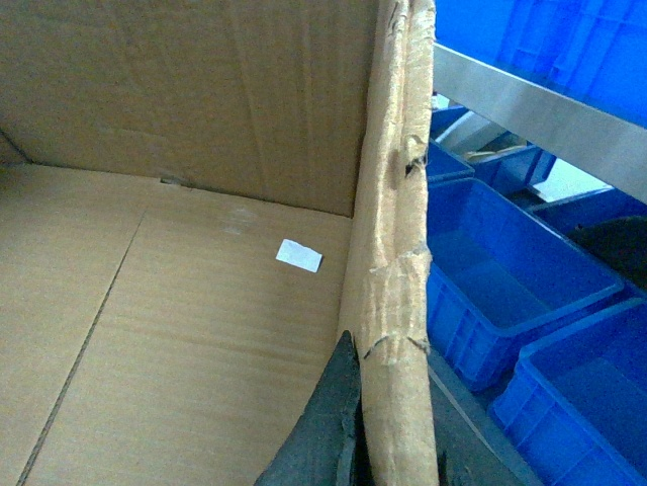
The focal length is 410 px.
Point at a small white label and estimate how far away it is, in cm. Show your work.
Location: (299, 255)
Opposite edges: (279, 248), (320, 262)
Apparent size = √((320 - 279)² + (262 - 248)²) = 43 px
Actual size ≈ 3.2 cm
Distance from the camera = focal length · actual size / apparent size = 410 · 3.2 / 43 = 30.5 cm
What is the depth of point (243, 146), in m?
0.272
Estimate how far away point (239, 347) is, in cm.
25.5
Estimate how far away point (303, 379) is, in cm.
24.6
